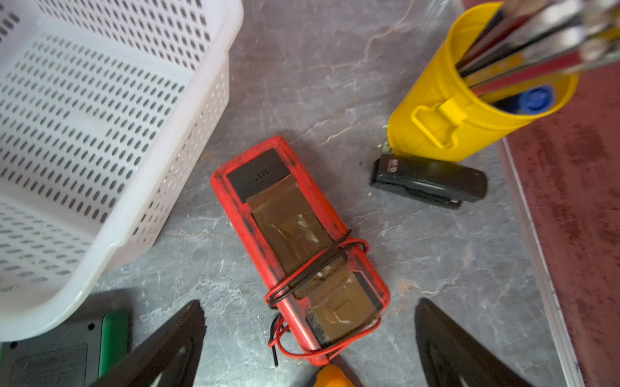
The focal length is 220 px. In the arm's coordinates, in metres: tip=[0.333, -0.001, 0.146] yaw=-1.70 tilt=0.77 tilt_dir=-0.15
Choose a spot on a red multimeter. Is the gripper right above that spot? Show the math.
Red multimeter: pixel (328, 293)
Where the gripper would land: (305, 289)
Offset right in the image ~ 0.021 m
Offset up in the image ~ -0.003 m
Image right, in the arm's axes = (cos(yaw), sin(yaw)) = (cos(-1.70), sin(-1.70)) = (-0.129, -0.992)
Image up, in the arm's axes = (-sin(yaw), cos(yaw)) = (0.992, -0.129)
Move = offset right * image right + offset up * image up = 0.021 * (-0.129, -0.992) + (-0.003) * (0.992, -0.129) = (-0.006, -0.020) m
Target = tip + move = (0.333, -0.001) + (-0.006, -0.020) = (0.327, -0.021) m
Distance to move = sqrt((-0.006)**2 + (-0.020)**2) = 0.021 m
Lined up (within 0.02 m)? 0.021 >= 0.02, so no
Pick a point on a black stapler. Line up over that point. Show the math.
Black stapler: pixel (440, 183)
Where the gripper would land: (305, 289)
Offset right in the image ~ 0.130 m
Offset up in the image ~ 0.089 m
Image right, in the arm's axes = (cos(yaw), sin(yaw)) = (cos(-1.70), sin(-1.70)) = (-0.129, -0.992)
Image up, in the arm's axes = (-sin(yaw), cos(yaw)) = (0.992, -0.129)
Move = offset right * image right + offset up * image up = 0.130 * (-0.129, -0.992) + 0.089 * (0.992, -0.129) = (0.072, -0.140) m
Target = tip + move = (0.333, -0.001) + (0.072, -0.140) = (0.405, -0.141) m
Distance to move = sqrt(0.072**2 + (-0.140)**2) = 0.157 m
Lined up before the move (within 0.02 m)? 0.157 >= 0.02, so no
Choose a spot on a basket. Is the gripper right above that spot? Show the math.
Basket: pixel (115, 70)
Where the gripper would land: (305, 289)
Offset right in the image ~ -0.238 m
Offset up in the image ~ 0.231 m
Image right, in the arm's axes = (cos(yaw), sin(yaw)) = (cos(-1.70), sin(-1.70)) = (-0.129, -0.992)
Image up, in the arm's axes = (-sin(yaw), cos(yaw)) = (0.992, -0.129)
Move = offset right * image right + offset up * image up = -0.238 * (-0.129, -0.992) + 0.231 * (0.992, -0.129) = (0.260, 0.206) m
Target = tip + move = (0.333, -0.001) + (0.260, 0.206) = (0.593, 0.205) m
Distance to move = sqrt(0.260**2 + 0.206**2) = 0.332 m
Lined up (within 0.02 m)? 0.332 >= 0.02, so no
